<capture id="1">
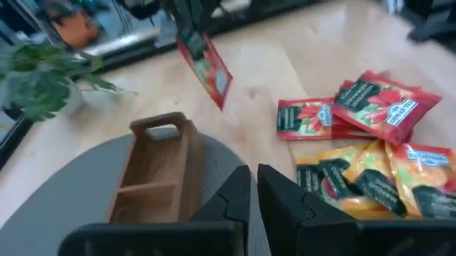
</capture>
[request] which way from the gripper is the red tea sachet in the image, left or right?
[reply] right
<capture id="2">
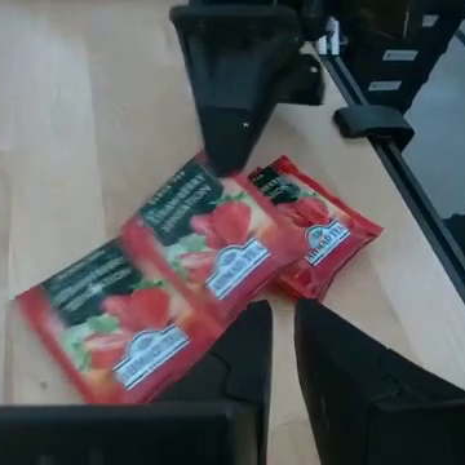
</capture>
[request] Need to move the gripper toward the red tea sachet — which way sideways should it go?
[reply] left
